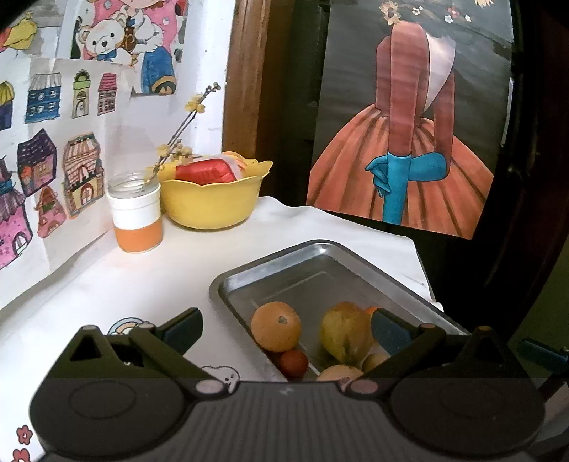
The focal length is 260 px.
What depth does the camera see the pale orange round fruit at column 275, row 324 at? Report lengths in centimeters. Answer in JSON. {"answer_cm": 22.8}
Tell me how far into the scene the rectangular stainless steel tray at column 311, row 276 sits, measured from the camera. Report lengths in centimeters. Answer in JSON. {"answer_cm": 34.5}
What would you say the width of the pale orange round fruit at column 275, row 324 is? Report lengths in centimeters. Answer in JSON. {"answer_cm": 4.6}
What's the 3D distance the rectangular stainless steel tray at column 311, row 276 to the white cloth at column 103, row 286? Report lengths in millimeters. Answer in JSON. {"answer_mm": 278}
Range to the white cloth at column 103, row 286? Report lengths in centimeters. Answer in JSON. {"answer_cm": 27.8}
